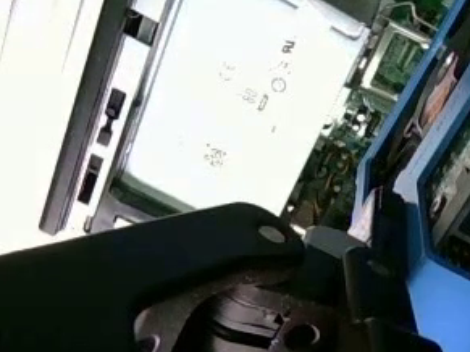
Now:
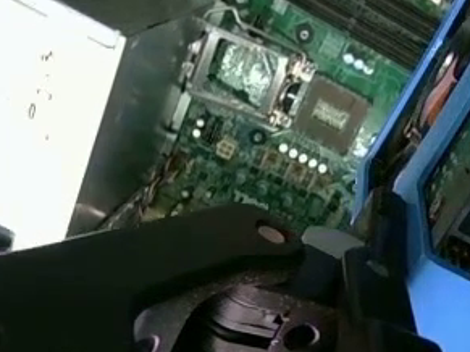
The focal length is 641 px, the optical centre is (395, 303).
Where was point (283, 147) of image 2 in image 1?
hidden
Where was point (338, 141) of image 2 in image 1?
out of view
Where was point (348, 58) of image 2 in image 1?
out of view
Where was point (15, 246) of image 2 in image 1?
hidden
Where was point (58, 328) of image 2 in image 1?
on the gripper
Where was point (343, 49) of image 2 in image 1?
out of view
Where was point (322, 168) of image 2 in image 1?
out of view
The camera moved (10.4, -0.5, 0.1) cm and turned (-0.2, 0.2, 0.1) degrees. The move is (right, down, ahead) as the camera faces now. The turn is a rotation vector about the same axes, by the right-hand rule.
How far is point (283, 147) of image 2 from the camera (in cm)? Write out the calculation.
In image 1: hidden, so can't triangulate
Depth ~ 43.1 cm
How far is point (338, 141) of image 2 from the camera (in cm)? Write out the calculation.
In image 1: out of view, so can't triangulate
Depth ~ 43.5 cm
